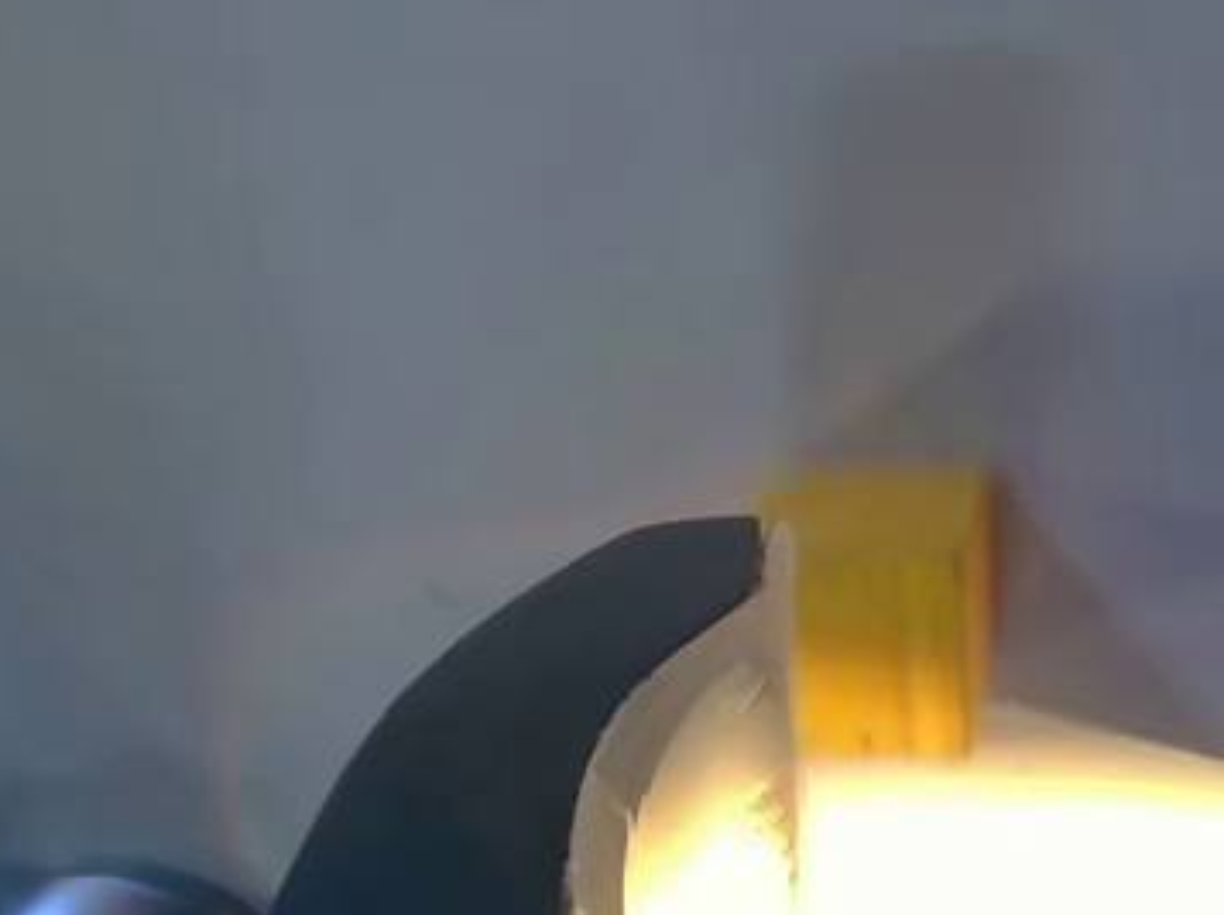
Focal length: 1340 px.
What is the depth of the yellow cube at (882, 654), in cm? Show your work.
Real span ≈ 5.5 cm
Opposite edges: (882, 467), (882, 759)
Span in pixels = 759 − 467 = 292 px
Depth = focal length × real span / span in pixels = 1340 × 5.5 / 292 = 25.2 cm
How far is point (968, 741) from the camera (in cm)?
24.6
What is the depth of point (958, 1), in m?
0.216
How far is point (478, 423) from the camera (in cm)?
27.6
